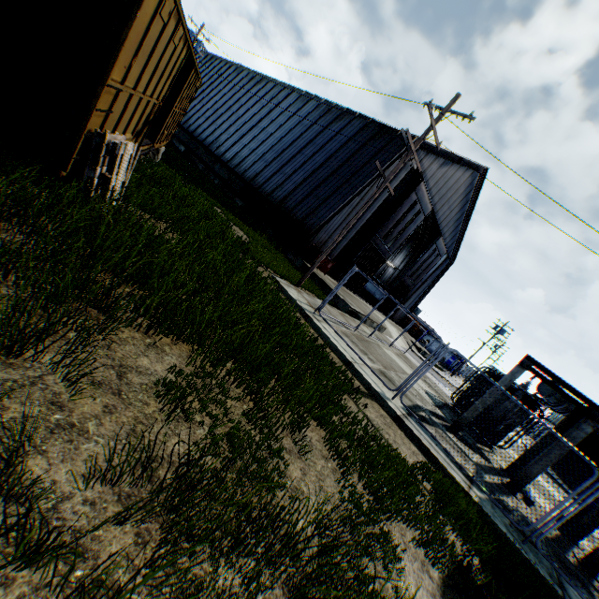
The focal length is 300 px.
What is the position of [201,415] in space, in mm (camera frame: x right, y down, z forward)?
(-1028, 1214, 3146)

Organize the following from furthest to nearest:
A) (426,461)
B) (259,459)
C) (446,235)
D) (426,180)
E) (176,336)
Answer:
(446,235) > (426,180) > (426,461) > (176,336) > (259,459)

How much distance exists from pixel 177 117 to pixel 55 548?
15186 mm

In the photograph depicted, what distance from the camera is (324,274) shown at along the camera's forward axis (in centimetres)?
2131

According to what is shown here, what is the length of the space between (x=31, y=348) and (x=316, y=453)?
334 cm

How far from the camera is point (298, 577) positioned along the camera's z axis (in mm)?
2430

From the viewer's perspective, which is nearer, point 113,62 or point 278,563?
point 278,563

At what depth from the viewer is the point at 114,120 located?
548cm

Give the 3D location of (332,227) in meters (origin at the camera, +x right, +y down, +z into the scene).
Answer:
(2.36, -5.08, 21.25)

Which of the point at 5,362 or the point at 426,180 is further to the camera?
the point at 426,180

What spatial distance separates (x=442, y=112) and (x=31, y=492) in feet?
47.7

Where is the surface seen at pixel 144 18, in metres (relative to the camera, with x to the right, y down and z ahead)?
(-2.22, -4.02, 4.29)

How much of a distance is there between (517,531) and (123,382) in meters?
8.74

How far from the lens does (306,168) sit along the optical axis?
22.7 m

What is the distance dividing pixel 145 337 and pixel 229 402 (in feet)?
4.15

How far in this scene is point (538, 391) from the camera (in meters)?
12.4

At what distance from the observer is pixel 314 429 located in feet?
14.8

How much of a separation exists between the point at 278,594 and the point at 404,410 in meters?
7.01

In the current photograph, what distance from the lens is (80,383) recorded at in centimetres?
234

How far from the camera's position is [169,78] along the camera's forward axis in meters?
7.54

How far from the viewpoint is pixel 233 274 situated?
7004 mm

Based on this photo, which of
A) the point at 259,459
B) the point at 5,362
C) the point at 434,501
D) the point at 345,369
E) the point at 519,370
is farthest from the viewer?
the point at 519,370

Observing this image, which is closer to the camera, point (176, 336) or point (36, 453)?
point (36, 453)
